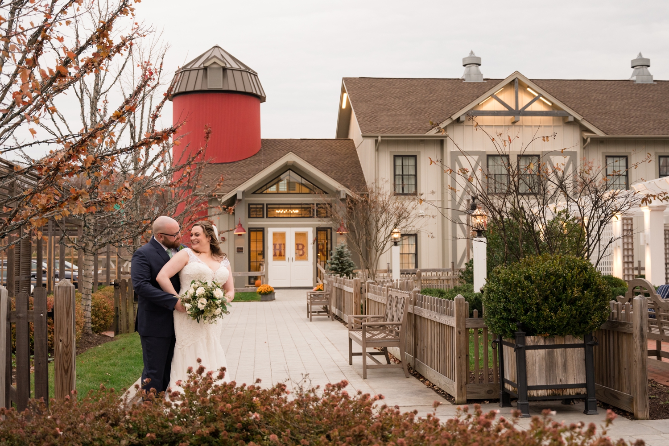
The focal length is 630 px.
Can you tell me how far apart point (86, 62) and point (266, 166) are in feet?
70.5

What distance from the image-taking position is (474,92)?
94.6ft

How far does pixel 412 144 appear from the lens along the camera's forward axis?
25.7m

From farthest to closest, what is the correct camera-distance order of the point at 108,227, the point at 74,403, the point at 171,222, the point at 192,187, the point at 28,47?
1. the point at 192,187
2. the point at 108,227
3. the point at 171,222
4. the point at 28,47
5. the point at 74,403

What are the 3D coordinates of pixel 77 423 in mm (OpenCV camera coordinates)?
(-1508, 1178, 3697)

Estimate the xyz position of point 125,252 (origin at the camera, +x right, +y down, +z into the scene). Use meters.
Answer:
(-16.76, 2.37, 50.34)

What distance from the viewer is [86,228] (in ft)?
37.2

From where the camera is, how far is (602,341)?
6805 mm

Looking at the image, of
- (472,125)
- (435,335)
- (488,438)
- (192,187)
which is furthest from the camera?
(472,125)

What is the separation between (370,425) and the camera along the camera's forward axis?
341cm

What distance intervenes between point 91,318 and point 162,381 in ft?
24.6

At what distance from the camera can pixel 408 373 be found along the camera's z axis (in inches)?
349

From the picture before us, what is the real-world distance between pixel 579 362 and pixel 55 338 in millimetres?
5058

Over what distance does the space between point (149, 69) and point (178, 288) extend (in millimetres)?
5010

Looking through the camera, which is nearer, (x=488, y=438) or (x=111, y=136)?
(x=488, y=438)

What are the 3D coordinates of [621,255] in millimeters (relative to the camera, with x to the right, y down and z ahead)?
(8681, 978, 19031)

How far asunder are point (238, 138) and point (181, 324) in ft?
79.4

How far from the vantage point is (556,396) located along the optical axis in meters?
6.42

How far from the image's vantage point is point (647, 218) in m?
16.1

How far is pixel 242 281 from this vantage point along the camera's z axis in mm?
26344

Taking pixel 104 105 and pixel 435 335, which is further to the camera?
pixel 104 105

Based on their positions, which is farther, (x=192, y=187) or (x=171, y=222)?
(x=192, y=187)

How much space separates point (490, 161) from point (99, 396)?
22883mm
